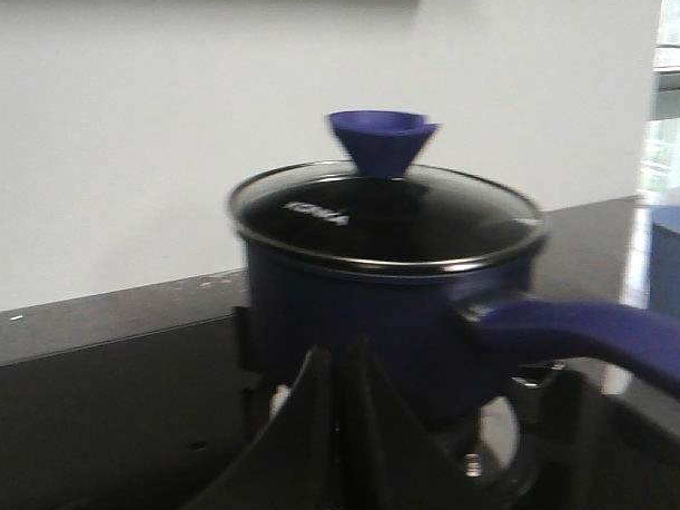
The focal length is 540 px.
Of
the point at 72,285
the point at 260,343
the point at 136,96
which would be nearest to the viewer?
the point at 260,343

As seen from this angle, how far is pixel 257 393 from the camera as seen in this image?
1.206 feet

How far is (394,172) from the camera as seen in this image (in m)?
0.28

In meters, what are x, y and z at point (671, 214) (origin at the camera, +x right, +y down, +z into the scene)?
(0.272, -0.034, 0.451)

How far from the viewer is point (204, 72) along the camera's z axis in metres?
0.48

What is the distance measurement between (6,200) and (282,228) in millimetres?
308

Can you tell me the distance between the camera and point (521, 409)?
1.163 ft

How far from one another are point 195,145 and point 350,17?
192mm

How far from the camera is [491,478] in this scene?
0.997 ft

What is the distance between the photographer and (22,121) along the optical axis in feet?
1.41

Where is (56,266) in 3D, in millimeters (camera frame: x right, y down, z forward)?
(-249, 10, 484)

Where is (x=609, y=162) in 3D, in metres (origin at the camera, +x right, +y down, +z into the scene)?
(0.378, -0.131, 0.766)

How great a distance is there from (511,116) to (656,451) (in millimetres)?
424

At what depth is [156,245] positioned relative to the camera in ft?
1.70

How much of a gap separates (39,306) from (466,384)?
39.6cm

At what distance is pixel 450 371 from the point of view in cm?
25.0

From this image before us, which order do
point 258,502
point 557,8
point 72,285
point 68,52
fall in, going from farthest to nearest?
point 557,8, point 72,285, point 68,52, point 258,502

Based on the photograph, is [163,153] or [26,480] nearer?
[26,480]

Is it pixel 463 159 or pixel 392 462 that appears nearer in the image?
pixel 392 462

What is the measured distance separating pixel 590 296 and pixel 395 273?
0.36 metres

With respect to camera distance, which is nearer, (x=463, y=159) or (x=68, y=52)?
(x=68, y=52)

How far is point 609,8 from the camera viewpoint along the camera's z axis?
2.170ft

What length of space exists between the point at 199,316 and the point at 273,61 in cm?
24.0
